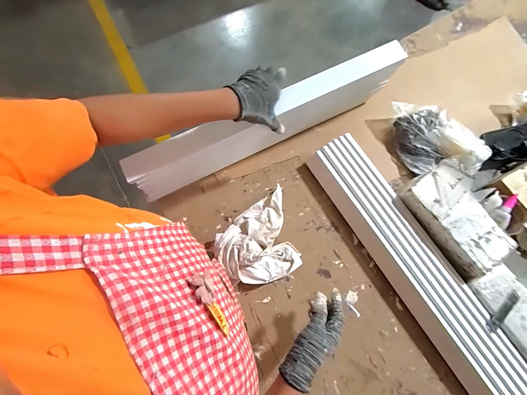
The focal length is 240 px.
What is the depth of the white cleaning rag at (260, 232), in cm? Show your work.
Opposite edges: (213, 252), (282, 205)
True size ~ 18.8 cm
Apparent size = sqrt((282 - 213)**2 + (252 - 205)**2) = 83 px
Distance from the camera = focal length * true size / apparent size = 240 * 18.8 / 83 = 54.4 cm
